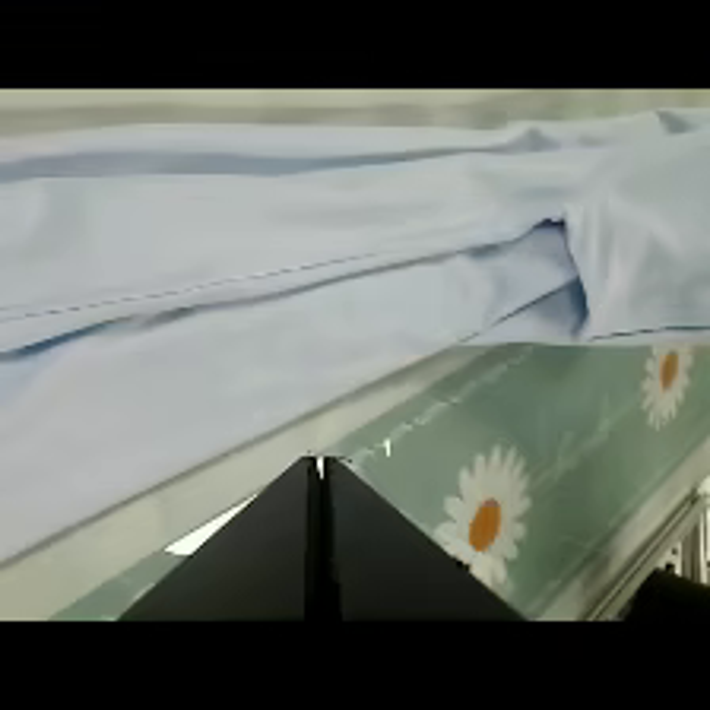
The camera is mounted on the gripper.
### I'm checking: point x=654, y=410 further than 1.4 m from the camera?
No

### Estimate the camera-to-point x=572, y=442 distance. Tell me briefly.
0.605 m from the camera.

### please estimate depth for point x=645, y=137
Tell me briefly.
0.594 m or so.

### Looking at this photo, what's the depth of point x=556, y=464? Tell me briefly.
0.594 m or so.

